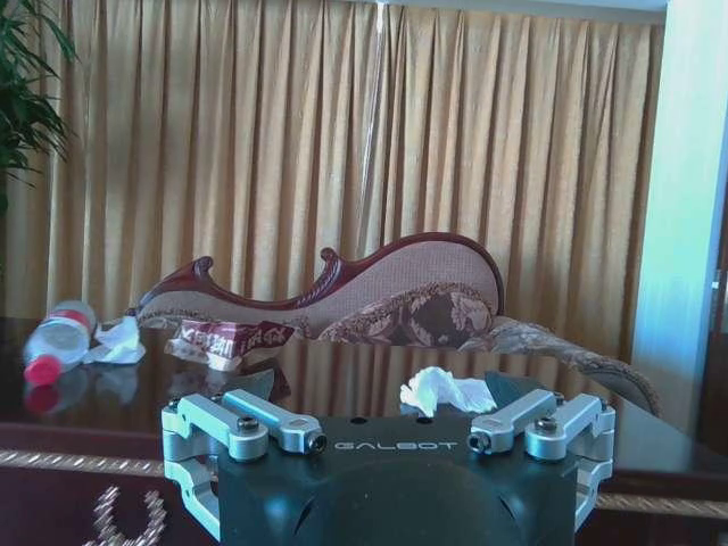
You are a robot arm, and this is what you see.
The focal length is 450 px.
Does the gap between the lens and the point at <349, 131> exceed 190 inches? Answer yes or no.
no

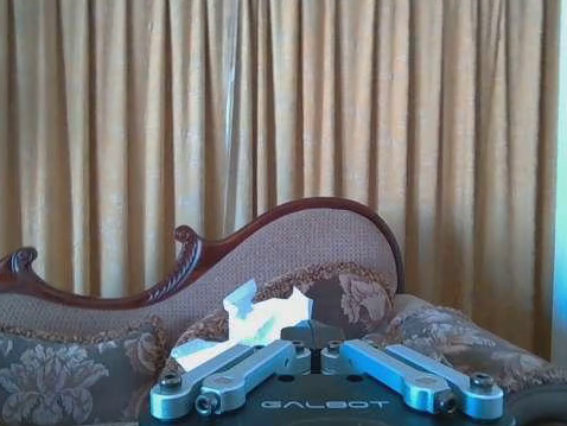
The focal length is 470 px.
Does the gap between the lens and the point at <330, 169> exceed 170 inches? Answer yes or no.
no

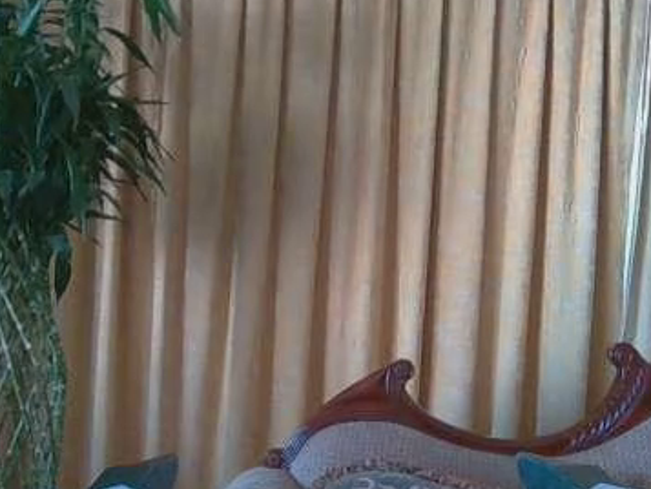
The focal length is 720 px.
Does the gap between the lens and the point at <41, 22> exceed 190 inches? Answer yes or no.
no

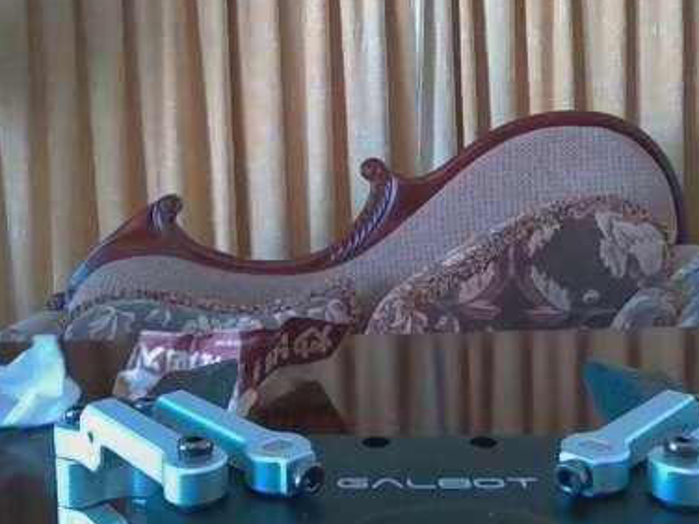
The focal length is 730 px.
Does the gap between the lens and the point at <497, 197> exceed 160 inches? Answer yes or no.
no

